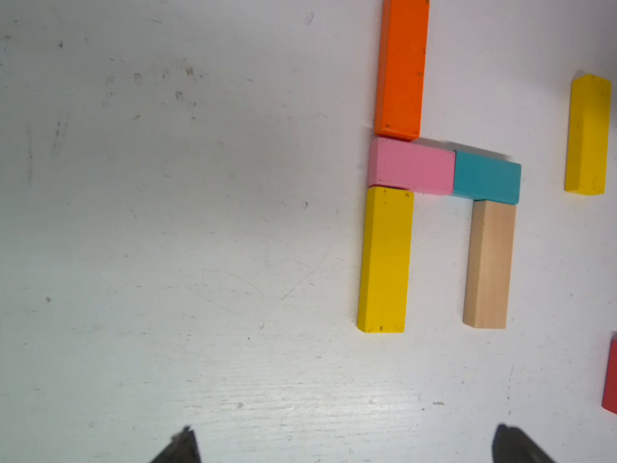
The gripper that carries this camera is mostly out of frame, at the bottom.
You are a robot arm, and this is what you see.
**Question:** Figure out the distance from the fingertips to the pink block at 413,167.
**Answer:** 18cm.

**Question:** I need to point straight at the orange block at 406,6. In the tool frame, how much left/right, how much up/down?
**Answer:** 3cm right, 11cm up.

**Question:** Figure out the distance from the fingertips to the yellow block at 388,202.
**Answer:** 16cm.

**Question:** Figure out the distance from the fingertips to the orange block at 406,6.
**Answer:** 24cm.

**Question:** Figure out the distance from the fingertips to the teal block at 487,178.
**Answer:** 21cm.

